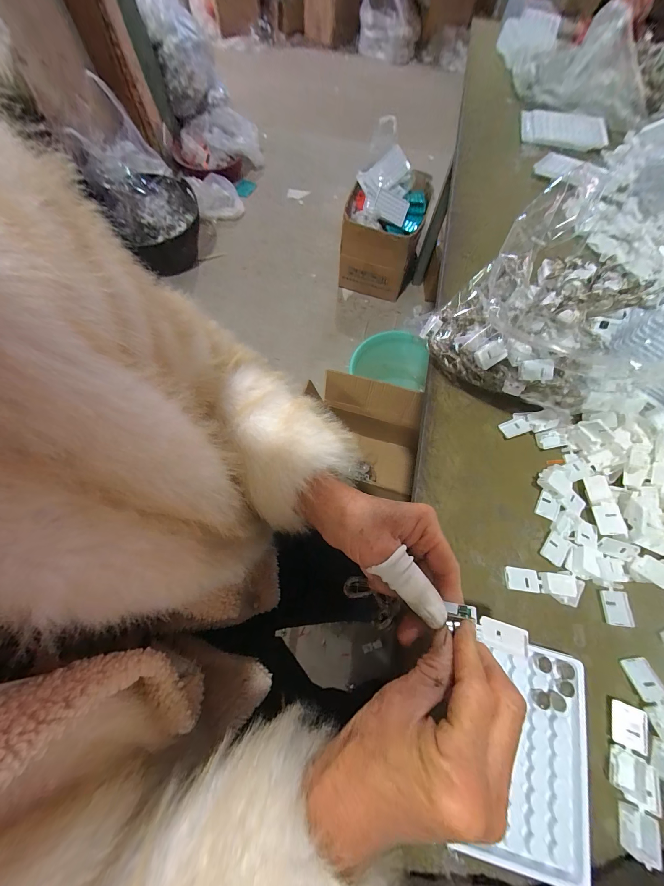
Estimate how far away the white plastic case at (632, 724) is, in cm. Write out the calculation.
Edges: (612, 699), (647, 757)
Actual size ~ 5.2 cm
Size in pixels = sqrt((647 - 612)**2 + (757 - 699)**2) = 68 px
Focal length ~ 300 px
Depth = focal length * actual size / size in pixels = 300 * 5.2 / 68 = 22.9 cm
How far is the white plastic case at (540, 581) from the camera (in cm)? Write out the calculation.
Edges: (504, 578), (577, 587)
Actual size ~ 6.6 cm
Size in pixels = sqrt((577 - 504)**2 + (587 - 578)**2) = 74 px
Depth = focal length * actual size / size in pixels = 300 * 6.6 / 74 = 26.8 cm
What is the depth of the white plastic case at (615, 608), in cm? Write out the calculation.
Edges: (612, 589), (621, 627)
Actual size ~ 3.5 cm
Size in pixels = sqrt((621 - 612)**2 + (627 - 589)**2) = 39 px
Depth = focal length * actual size / size in pixels = 300 * 3.5 / 39 = 26.9 cm
